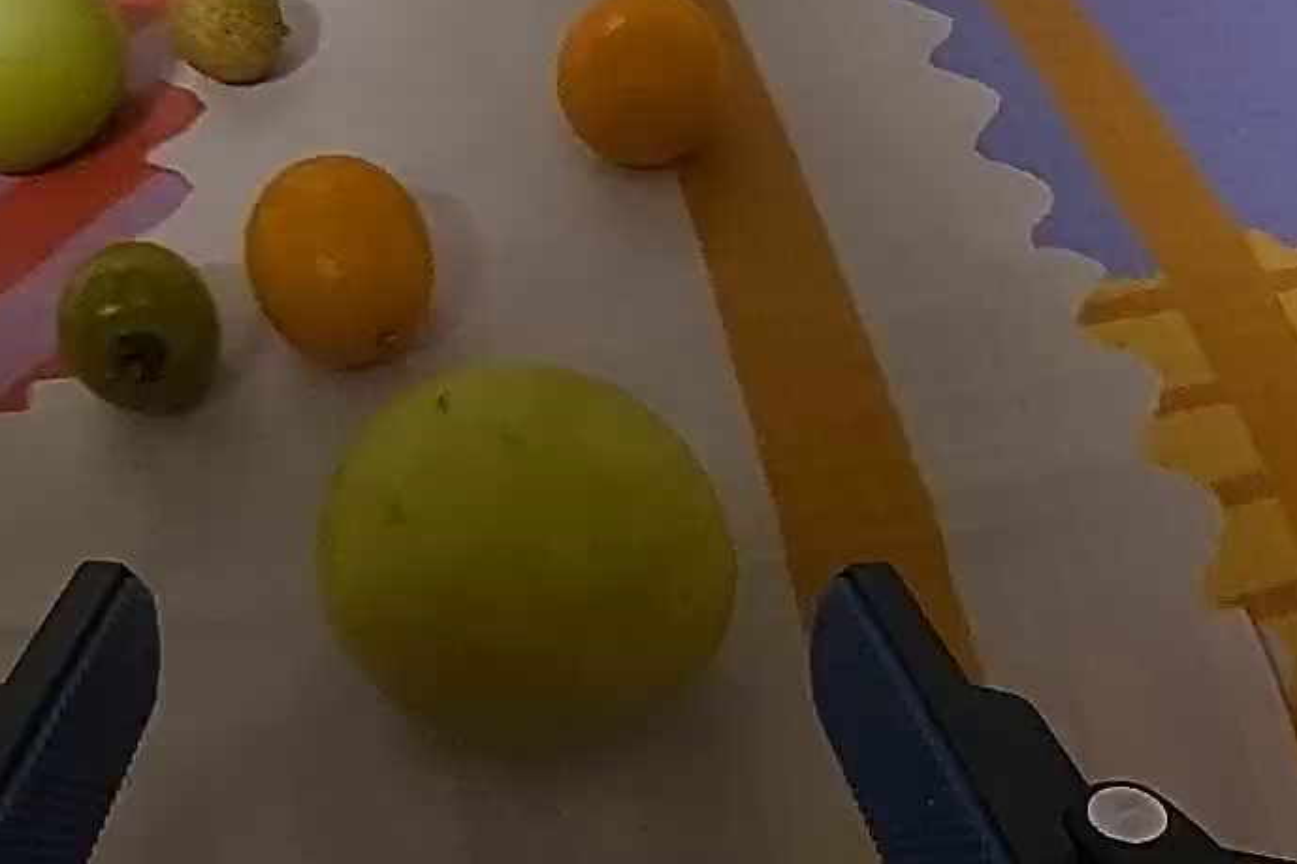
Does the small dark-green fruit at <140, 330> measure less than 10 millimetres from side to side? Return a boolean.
False

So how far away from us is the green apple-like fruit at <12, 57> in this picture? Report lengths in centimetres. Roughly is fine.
22 centimetres.

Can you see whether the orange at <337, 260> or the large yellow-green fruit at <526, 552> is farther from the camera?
The orange.

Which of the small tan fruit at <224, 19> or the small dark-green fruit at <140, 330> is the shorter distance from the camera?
The small dark-green fruit.

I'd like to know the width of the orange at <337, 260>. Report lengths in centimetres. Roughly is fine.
3 centimetres.

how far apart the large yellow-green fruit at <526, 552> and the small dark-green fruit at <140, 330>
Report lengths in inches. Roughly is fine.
3 inches.

